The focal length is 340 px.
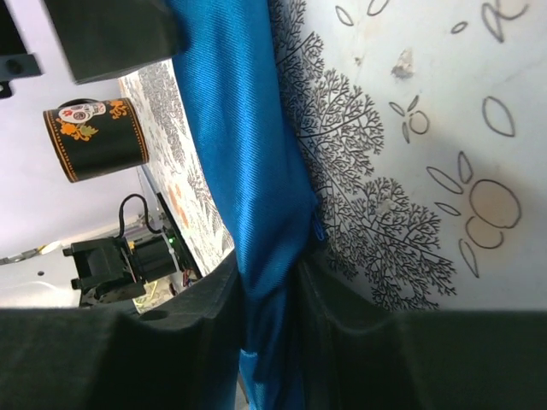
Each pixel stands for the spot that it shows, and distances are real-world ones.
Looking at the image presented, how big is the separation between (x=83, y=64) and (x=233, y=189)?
0.263 ft

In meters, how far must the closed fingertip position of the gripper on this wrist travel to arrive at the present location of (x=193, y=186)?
0.179

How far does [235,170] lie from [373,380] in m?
0.082

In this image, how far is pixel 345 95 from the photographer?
9.8 cm

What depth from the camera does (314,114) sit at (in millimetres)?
113

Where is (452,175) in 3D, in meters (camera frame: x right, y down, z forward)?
(0.041, -0.008, 0.076)

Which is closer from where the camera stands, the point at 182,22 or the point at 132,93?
the point at 182,22

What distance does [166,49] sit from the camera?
0.333 ft

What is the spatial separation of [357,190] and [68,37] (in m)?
0.123

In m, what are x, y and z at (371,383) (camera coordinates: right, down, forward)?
(0.013, 0.024, 0.045)

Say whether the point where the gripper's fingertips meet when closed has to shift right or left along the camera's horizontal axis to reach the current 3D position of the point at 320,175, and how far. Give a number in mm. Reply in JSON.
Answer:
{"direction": "right", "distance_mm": 18}

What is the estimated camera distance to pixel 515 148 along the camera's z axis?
63mm

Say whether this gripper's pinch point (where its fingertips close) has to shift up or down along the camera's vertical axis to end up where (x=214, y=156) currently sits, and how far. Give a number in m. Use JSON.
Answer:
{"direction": "up", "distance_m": 0.038}

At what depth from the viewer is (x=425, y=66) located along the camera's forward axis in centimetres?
7.3

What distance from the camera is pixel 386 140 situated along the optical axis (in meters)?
0.090

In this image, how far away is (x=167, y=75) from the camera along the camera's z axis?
26.0 centimetres

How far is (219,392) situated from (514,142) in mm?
81

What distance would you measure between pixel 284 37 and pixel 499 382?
114 millimetres

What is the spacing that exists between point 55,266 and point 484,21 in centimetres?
47.2

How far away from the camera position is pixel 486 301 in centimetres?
7.9

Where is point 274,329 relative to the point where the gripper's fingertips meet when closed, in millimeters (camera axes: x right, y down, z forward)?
(2, 25, -26)

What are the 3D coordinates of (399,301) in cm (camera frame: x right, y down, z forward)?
(4.0, 2.9, 10.7)

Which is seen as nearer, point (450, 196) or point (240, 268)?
point (450, 196)

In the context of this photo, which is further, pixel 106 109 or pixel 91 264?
pixel 106 109

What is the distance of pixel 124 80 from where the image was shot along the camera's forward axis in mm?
477

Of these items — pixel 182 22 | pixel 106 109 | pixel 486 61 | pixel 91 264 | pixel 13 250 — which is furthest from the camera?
pixel 13 250

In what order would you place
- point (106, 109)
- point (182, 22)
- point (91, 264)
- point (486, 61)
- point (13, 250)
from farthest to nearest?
point (13, 250) > point (106, 109) > point (91, 264) > point (182, 22) > point (486, 61)
